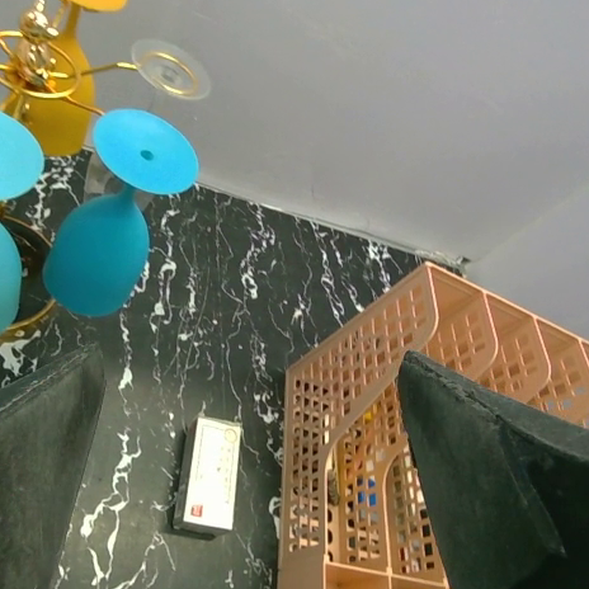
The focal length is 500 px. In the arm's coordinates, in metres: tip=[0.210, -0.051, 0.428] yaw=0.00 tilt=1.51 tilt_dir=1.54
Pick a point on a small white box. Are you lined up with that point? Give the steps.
Small white box: at (206, 496)
Where the gripper would land if it went straight down: (22, 554)
Offset right in the picture ≈ 0.160 m
Offset up in the picture ≈ 0.064 m
Picture right, in the arm's axes = (cos(yaw), sin(yaw)) = (cos(0.00), sin(0.00)) = (1.000, 0.000)
Picture up, in the arm's axes = (-sin(yaw), cos(yaw)) = (0.000, 1.000)
Move = offset right × picture right + offset up × picture up = 0.160 × (1.000, 0.000) + 0.064 × (0.000, 1.000) = (0.160, 0.064) m
New position = tip + move = (0.210, -0.051) + (0.160, 0.064) = (0.370, 0.013) m
Length of the move = √(0.160² + 0.064²) = 0.172 m
Lined up (within 0.02 m)? 0.172 ≥ 0.02, so no
